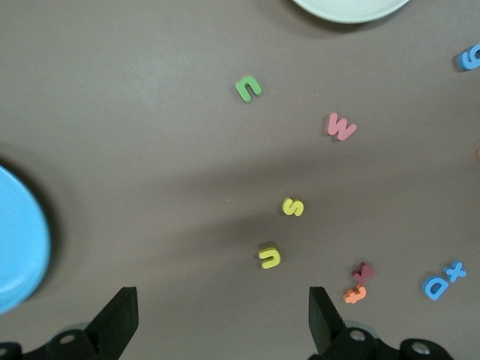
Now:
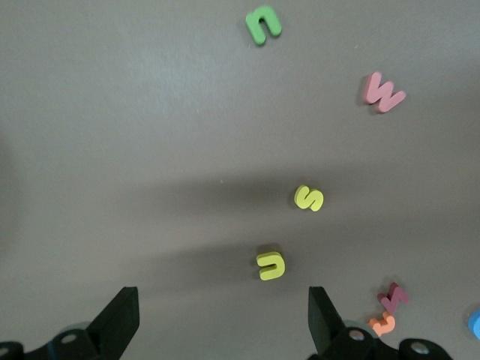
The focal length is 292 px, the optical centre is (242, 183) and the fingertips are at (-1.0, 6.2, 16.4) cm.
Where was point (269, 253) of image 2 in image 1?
[268, 248]
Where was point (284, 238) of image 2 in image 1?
[277, 236]
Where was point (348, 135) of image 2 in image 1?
[317, 158]
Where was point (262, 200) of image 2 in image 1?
[259, 211]
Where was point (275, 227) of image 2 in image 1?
[270, 229]
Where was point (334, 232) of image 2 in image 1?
[314, 229]
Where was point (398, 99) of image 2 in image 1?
[351, 130]
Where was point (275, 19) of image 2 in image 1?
[257, 84]
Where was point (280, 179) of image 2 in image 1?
[270, 194]
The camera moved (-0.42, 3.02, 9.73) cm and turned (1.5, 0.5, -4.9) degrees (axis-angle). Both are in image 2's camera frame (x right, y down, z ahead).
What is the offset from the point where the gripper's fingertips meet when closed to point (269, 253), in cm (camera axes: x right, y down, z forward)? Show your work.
Same point in image 1: (268, 248)
Lens distortion: small
Without the rotation = (268, 248) rotated by (-1.5, -0.5, 4.9) degrees = (260, 258)
Shift in x = 260 - 269 = -9 px, too small to triangulate
Depth: about 26.8 cm
Right of the camera = (x - centre x) * depth / focal length = (269 - 242) * 26.8 / 292 = 2.5 cm
Down from the camera = (y - centre y) * depth / focal length = (253 - 183) * 26.8 / 292 = 6.4 cm
From the fingertips = (right, down, depth) - fingertips = (2.5, 6.4, 26.8) - (-1.0, 6.2, 16.4) = (3.5, 0.2, 10.4) cm
Between the fingers? no
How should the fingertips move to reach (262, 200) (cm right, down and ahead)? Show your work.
Same point in image 1: (259, 211)
Lens distortion: small
Without the rotation = (259, 211) rotated by (-1.5, -0.5, 4.9) degrees = (254, 220)
Shift in y = 220 - 200 = 20 px
Pixels from centre = 220 - 183 = 37 px
Depth = (focal length * move down - pixels from centre * move ahead) / shift = (292 * 3.02 - 37 * 9.73) / 20 = (881.84 - 360.01) / 20 = 521.83 / 20 = 26.1 cm
Right of the camera = (x - centre x) * depth / focal length = (262 - 242) * 26.1 / 292 = 1.8 cm
Down from the camera = (y - centre y) * depth / focal length = (200 - 183) * 26.1 / 292 = 1.5 cm
From the fingertips = (right, down, depth) - fingertips = (1.8, 1.5, 26.1) - (-1.0, 6.2, 16.4) = (2.8, -4.7, 9.7) cm
Between the fingers? no
